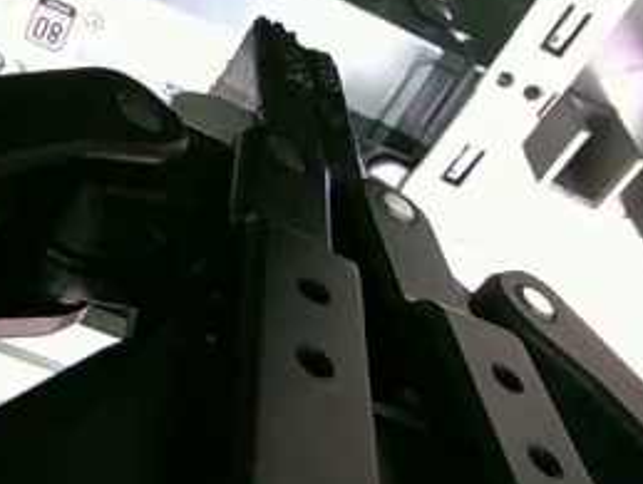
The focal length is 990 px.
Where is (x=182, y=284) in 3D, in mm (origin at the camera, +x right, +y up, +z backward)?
(-16, -5, -109)

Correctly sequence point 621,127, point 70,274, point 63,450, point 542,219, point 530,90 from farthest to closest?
point 542,219
point 621,127
point 530,90
point 70,274
point 63,450

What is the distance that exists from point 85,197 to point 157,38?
0.118 m

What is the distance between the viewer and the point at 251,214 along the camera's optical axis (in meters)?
0.103

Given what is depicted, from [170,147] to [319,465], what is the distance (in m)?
0.049

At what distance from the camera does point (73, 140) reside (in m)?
0.102

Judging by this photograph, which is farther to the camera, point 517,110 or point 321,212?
point 517,110

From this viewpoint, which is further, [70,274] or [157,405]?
[70,274]

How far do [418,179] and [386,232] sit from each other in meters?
0.110

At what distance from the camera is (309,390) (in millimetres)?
80

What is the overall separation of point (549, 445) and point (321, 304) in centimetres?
2.3

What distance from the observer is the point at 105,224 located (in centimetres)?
10.8

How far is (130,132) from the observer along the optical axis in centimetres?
10.8

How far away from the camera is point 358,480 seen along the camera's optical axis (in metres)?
0.073

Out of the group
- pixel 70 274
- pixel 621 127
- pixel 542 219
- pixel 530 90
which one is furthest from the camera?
pixel 542 219

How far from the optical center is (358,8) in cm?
21.5

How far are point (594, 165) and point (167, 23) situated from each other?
0.761 feet

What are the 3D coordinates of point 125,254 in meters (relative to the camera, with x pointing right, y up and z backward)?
(-0.022, -0.001, -0.110)

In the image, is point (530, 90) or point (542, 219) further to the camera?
point (542, 219)

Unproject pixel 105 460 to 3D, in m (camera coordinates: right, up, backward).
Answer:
(-0.017, -0.017, -0.077)

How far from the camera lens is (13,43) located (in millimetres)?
213

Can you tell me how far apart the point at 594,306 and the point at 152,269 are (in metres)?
0.404

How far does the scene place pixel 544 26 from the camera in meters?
0.204
